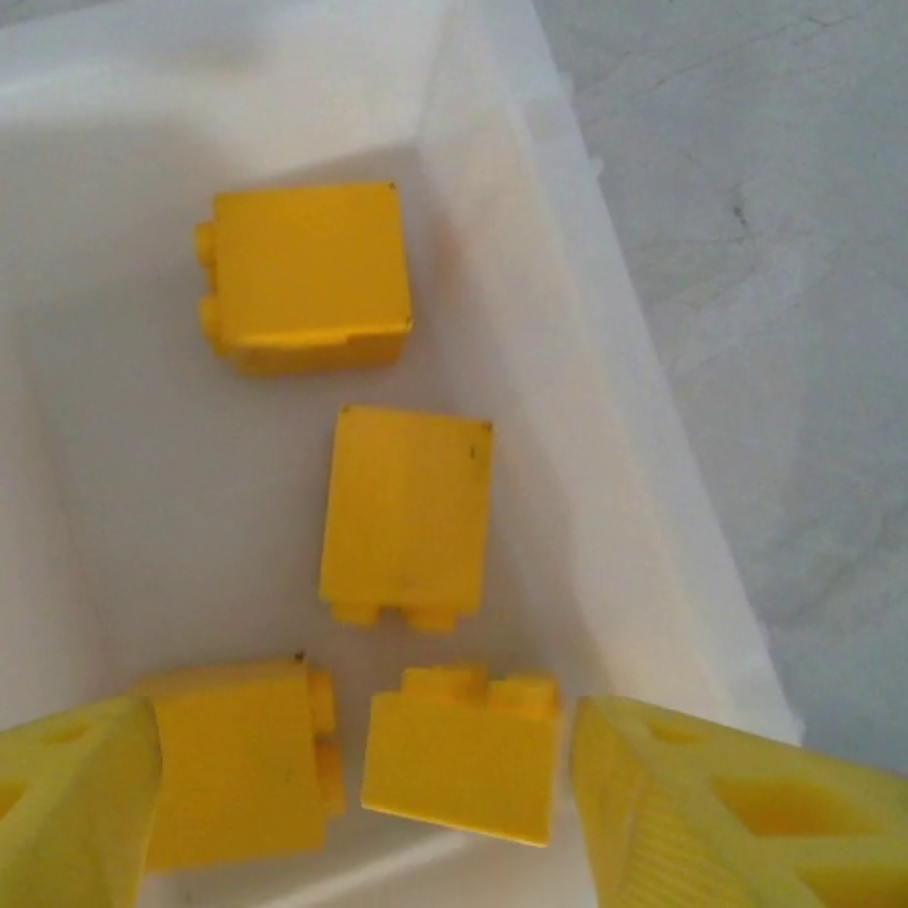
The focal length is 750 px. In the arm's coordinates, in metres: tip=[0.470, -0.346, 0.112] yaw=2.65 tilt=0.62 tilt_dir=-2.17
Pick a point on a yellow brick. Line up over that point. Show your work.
Yellow brick: pixel (305, 265)
Where the gripper would land: (337, 665)
Offset right in the image ~ -0.008 m
Offset up in the image ~ 0.082 m
Image right, in the arm's axes = (cos(yaw), sin(yaw)) = (cos(2.65), sin(2.65)) = (-0.882, 0.472)
Image up, in the arm's axes = (-sin(yaw), cos(yaw)) = (-0.472, -0.882)
Move = offset right * image right + offset up * image up = -0.008 * (-0.882, 0.472) + 0.082 * (-0.472, -0.882) = (-0.032, -0.076) m
Target = tip + move = (0.470, -0.346) + (-0.032, -0.076) = (0.438, -0.422) m
Distance to move = sqrt((-0.032)**2 + (-0.076)**2) = 0.082 m
Lined up already (within 0.02 m)? 0.082 >= 0.02, so no
